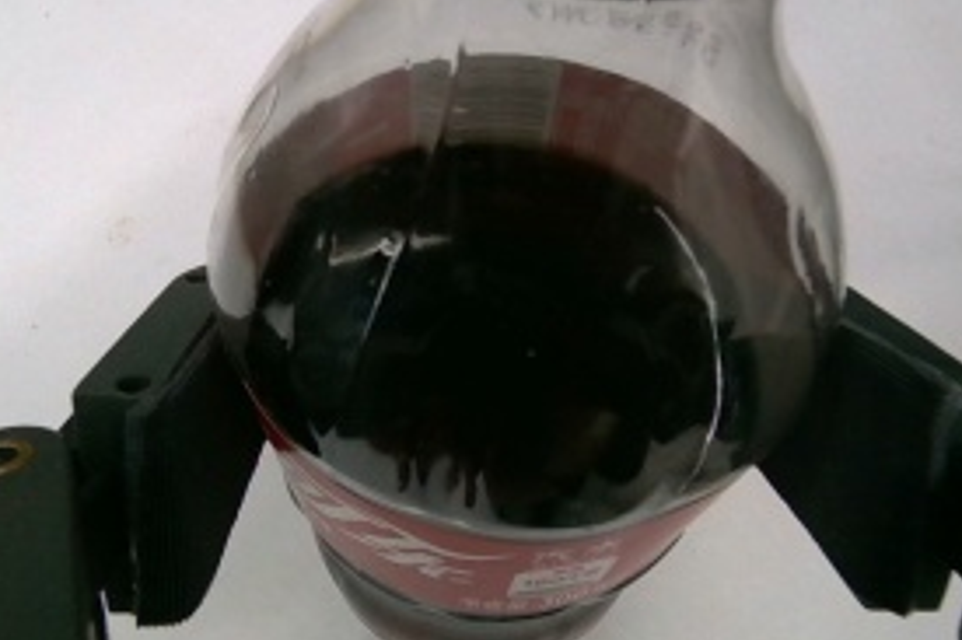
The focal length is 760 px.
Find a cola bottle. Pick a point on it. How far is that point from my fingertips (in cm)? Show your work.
Where the fingertips would meet: at (509, 351), depth ≈ 11.4 cm
Cola bottle: at (522, 257), depth ≈ 6.7 cm
Forward = object depth − fingertip depth = 6.7 − 11.4 = -4.7 cm
Right of the fingertips ≈ -0.3 cm
Down from the fingertips ≈ -1.1 cm
Straight-line distance = √(forward² + right² + down²) = √((-4.7)² + (-0.3)² + (-1.1)²) = 4.8 cm
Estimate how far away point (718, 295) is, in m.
0.07
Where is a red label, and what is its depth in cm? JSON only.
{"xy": [467, 571], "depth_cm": 8.2}
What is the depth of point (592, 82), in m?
0.06
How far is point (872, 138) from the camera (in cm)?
28.8
